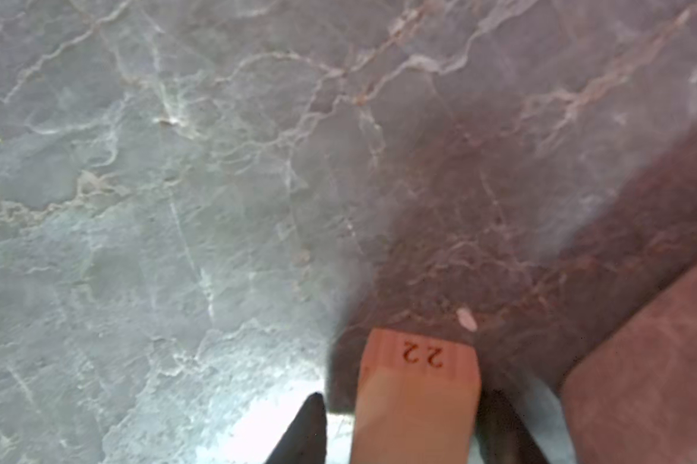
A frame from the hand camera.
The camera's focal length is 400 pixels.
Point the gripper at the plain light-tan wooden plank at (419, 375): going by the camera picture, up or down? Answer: up
